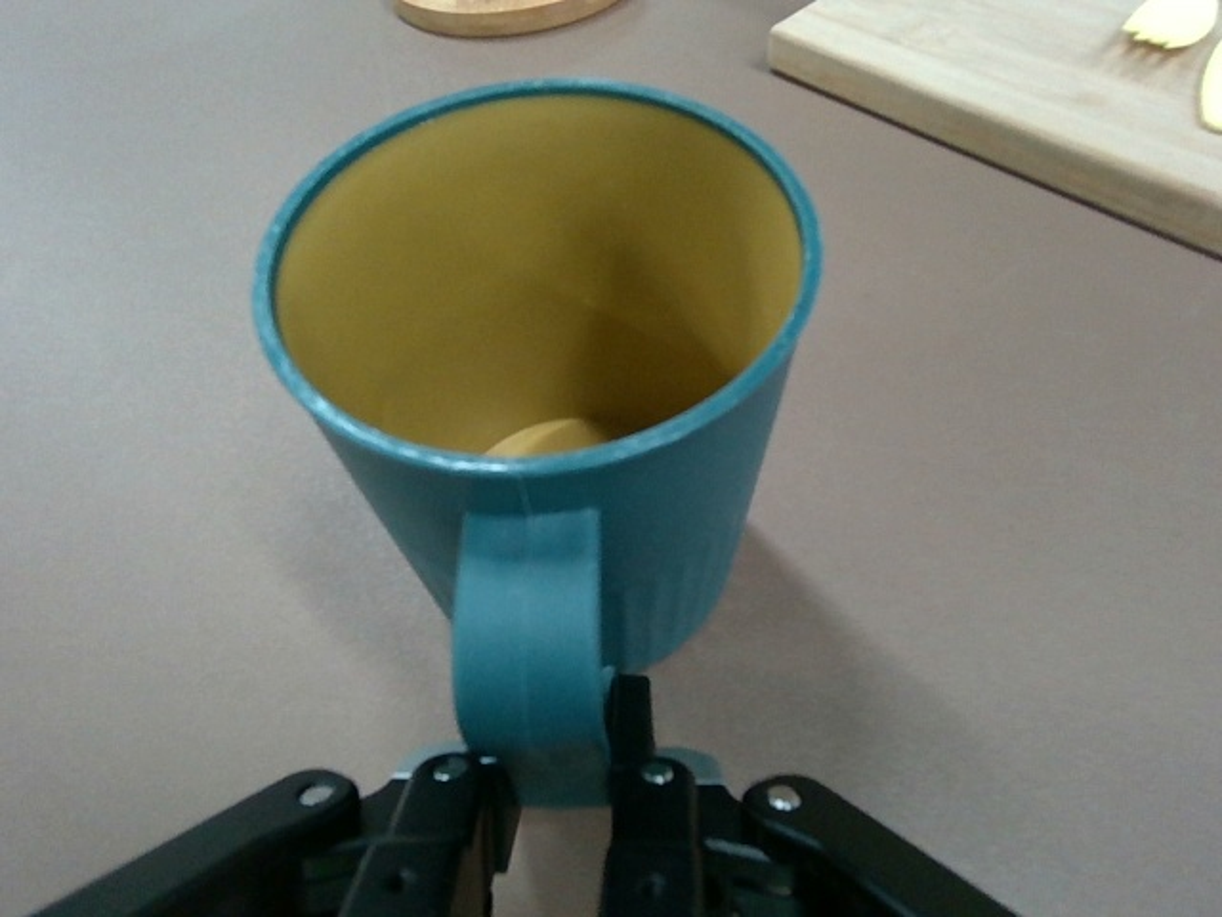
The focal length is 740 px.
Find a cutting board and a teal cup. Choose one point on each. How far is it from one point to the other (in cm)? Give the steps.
Cutting board: at (1037, 86), depth ≈ 26.5 cm
Teal cup: at (537, 295), depth ≈ 17.0 cm
Difference in the image plane ≈ 19.7 cm
Depth difference = 26.5 - 17.0 = 9.5 cm
Total distance = √(difference in the image plane² + depth difference²) = √(19.7² + 9.5²) = 21.9 cm
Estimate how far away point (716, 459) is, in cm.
11.1
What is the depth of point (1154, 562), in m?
0.177
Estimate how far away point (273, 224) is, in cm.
12.1
